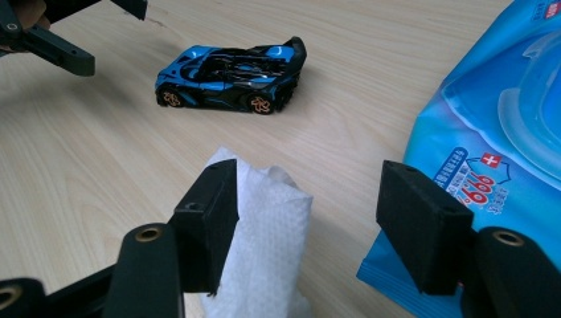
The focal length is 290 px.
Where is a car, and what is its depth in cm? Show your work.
Pixel: (232, 69)
Edge pixels: (154, 86), (299, 74)
Apparent size = √((299 - 154)² + (86 - 74)²) = 145 px
Actual size ≈ 13.4 cm
Depth = focal length · actual size / apparent size = 290 · 13.4 / 145 = 26.8 cm
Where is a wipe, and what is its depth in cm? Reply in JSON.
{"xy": [269, 244], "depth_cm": 13.5}
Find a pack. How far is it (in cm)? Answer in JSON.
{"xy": [491, 126], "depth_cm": 13.4}
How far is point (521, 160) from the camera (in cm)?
11.9
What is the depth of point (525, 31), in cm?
16.0
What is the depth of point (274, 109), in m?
0.243
